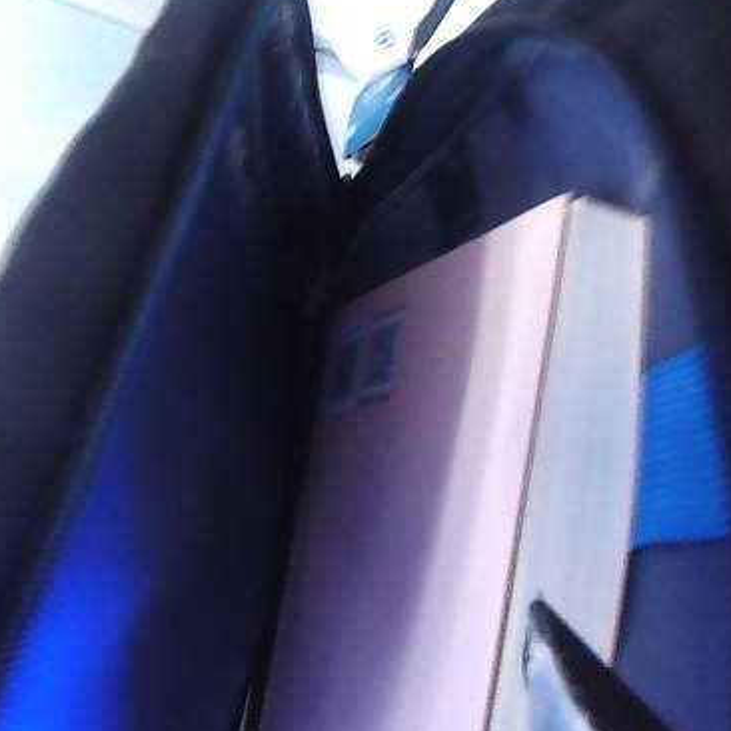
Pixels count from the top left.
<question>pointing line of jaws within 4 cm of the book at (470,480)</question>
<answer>No.</answer>
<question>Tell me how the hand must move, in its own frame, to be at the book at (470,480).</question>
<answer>Right 5.1 cm, down 8.1 cm, forward 10.0 cm.</answer>
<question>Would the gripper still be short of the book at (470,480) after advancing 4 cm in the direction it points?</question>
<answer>Yes.</answer>
